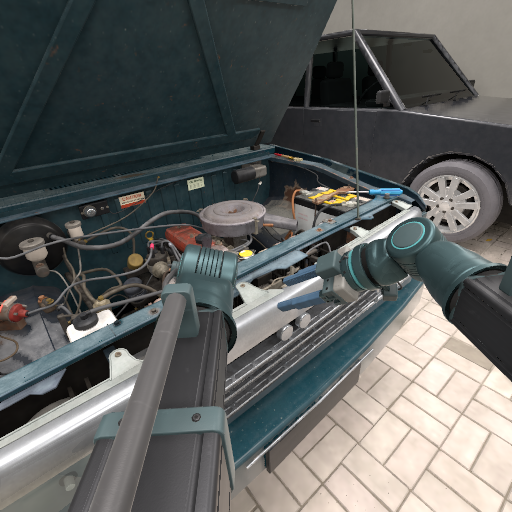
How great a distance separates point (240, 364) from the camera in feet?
2.343

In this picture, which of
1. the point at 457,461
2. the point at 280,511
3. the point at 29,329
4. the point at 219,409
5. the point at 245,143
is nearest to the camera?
the point at 219,409

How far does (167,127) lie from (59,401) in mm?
1039

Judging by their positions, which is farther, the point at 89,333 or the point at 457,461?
the point at 457,461

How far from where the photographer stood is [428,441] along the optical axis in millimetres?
1267

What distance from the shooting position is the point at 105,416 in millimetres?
180

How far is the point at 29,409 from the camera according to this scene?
578mm

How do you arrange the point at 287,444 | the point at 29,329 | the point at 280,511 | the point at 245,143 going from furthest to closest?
the point at 245,143 > the point at 280,511 > the point at 29,329 > the point at 287,444

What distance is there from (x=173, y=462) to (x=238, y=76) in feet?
4.442

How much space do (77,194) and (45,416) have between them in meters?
0.960

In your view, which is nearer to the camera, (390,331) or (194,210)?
(390,331)

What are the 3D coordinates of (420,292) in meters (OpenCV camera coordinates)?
(0.704, 0.156, 1.314)

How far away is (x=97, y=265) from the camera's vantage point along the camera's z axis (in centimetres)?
137.0

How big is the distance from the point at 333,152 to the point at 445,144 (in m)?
1.090

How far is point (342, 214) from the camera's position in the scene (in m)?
1.089

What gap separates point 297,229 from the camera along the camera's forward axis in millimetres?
1384

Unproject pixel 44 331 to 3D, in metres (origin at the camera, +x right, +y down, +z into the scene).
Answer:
(-0.675, 0.241, 0.980)

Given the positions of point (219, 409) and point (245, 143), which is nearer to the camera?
point (219, 409)

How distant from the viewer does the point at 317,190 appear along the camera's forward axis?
4.526ft

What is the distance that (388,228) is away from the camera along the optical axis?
1.034 m

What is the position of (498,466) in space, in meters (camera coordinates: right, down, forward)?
(0.927, 0.805, 1.174)

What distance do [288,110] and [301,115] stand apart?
20.9 cm

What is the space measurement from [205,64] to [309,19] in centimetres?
45.8
